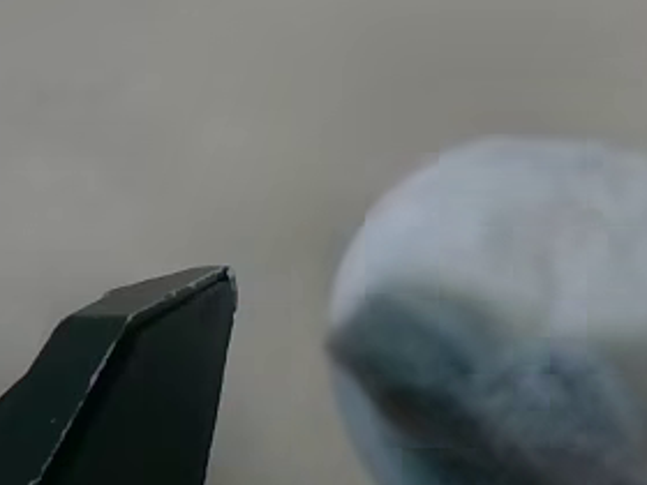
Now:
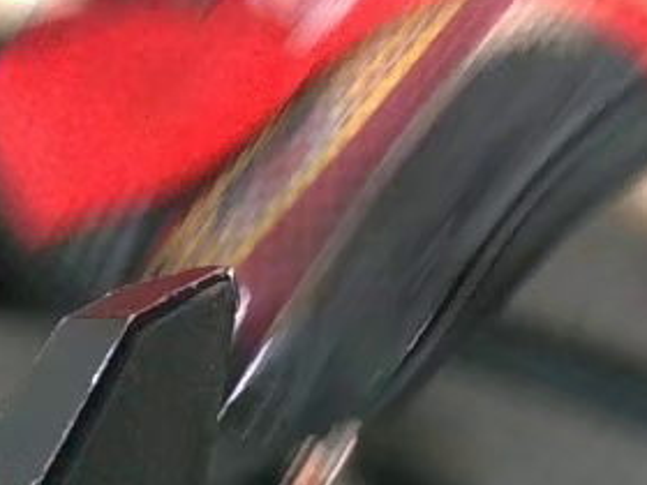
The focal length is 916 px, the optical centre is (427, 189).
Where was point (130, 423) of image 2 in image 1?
on the gripper
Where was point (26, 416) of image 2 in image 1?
on the gripper
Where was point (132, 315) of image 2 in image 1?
on the gripper
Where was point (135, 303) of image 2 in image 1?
on the gripper
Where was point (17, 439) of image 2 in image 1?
on the gripper
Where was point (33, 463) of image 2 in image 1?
on the gripper
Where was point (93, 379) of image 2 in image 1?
on the gripper
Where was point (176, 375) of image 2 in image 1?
on the gripper
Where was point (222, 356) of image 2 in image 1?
on the gripper
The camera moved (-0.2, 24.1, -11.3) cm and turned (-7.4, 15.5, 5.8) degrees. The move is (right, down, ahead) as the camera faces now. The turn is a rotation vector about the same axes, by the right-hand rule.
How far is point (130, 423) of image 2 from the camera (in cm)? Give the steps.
Same point in image 1: it moves with the camera, so can't triangulate
Depth by eye ~ 7.4 cm
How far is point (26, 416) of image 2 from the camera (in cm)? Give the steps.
Same point in image 1: it moves with the camera, so can't triangulate
Depth by eye ~ 6.8 cm
